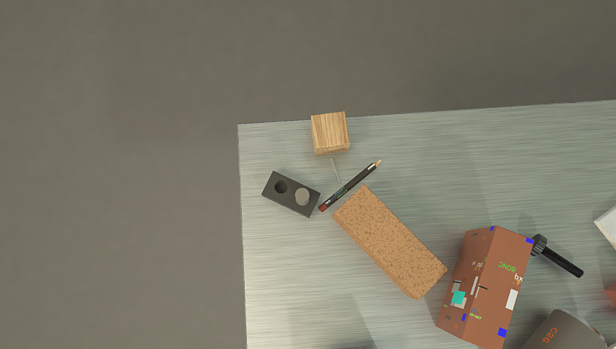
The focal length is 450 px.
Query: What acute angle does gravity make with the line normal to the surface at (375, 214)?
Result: ~0°
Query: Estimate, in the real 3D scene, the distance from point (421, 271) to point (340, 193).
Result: ~5.8 inches
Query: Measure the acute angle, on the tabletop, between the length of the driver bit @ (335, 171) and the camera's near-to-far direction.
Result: ~19°
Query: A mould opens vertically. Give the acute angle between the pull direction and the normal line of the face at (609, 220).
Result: ~0°
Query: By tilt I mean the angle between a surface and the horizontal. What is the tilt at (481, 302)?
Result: ~0°
